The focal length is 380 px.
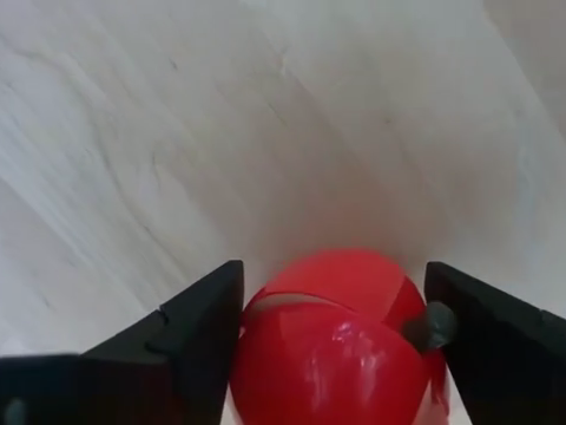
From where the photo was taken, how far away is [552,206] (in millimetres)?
99

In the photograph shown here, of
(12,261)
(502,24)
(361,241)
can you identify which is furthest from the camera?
(12,261)

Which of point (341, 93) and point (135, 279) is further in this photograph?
point (135, 279)

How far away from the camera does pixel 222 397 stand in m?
0.082

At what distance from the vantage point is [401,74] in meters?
0.096

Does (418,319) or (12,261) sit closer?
(418,319)

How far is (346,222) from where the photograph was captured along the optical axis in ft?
0.362

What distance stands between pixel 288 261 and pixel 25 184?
0.086 meters

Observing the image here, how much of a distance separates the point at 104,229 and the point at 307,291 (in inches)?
2.92

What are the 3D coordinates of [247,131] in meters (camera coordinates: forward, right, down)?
(0.107, -0.010, -0.022)

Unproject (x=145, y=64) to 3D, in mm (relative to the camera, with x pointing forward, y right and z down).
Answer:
(106, -37, -40)

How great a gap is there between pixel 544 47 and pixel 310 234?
7.6cm

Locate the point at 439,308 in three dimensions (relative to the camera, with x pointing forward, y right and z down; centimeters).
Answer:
(8.2, 3.5, 2.1)

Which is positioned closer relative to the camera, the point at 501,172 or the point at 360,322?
the point at 360,322

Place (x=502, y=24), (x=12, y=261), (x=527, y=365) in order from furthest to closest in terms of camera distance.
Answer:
(x=12, y=261), (x=502, y=24), (x=527, y=365)

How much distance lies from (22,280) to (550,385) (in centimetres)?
15.4

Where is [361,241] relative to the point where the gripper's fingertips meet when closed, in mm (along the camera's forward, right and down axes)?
(3, 6, -12)

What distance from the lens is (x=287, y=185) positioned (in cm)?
11.0

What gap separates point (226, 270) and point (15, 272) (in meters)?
0.085

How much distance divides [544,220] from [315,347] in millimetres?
74

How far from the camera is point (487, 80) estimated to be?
9.2 cm

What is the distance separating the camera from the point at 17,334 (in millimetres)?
145

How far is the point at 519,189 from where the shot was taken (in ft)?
0.325

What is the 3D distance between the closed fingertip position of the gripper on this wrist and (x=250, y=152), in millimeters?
45

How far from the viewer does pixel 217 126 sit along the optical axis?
0.354 ft

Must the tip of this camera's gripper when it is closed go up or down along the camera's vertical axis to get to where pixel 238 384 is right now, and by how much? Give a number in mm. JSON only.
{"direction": "down", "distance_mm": 18}

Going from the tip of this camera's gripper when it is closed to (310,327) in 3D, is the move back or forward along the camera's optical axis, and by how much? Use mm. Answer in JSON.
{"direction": "back", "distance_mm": 30}
